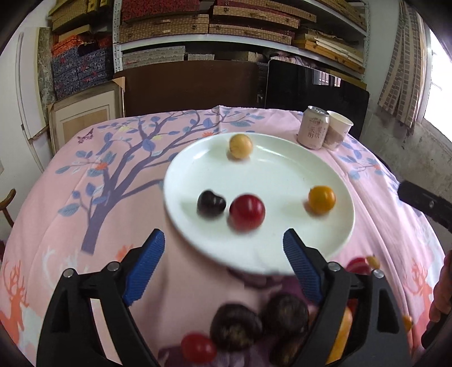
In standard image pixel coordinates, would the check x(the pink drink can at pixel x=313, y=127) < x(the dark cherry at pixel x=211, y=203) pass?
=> no
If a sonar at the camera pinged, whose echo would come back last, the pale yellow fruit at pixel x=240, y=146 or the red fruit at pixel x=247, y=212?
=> the pale yellow fruit
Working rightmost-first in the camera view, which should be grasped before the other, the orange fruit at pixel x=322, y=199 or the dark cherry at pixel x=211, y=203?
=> the orange fruit
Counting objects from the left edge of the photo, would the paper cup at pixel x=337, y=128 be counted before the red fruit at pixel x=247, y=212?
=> no
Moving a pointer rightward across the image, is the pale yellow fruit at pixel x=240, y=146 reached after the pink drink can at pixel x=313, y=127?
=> no
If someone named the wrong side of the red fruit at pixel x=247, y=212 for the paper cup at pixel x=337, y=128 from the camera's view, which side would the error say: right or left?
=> left
